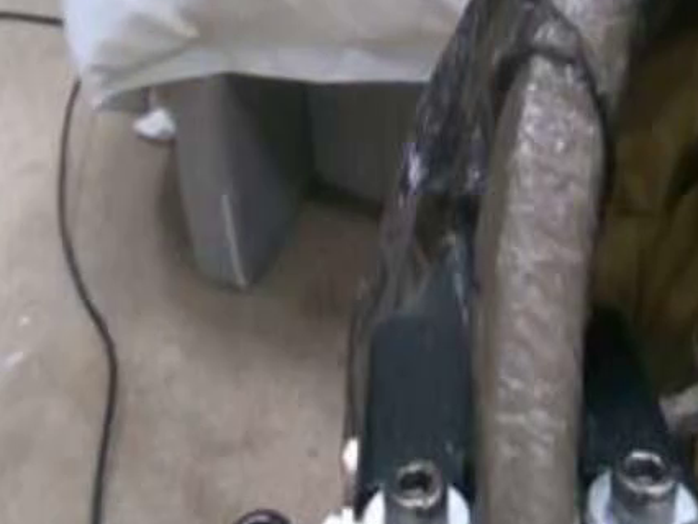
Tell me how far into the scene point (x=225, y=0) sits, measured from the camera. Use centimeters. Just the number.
54.0
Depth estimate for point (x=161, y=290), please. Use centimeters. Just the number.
75.5
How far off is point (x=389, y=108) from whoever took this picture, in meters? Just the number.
0.743
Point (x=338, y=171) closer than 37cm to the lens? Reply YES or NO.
NO.
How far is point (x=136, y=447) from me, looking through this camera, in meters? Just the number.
0.641
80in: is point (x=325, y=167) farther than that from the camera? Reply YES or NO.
NO.
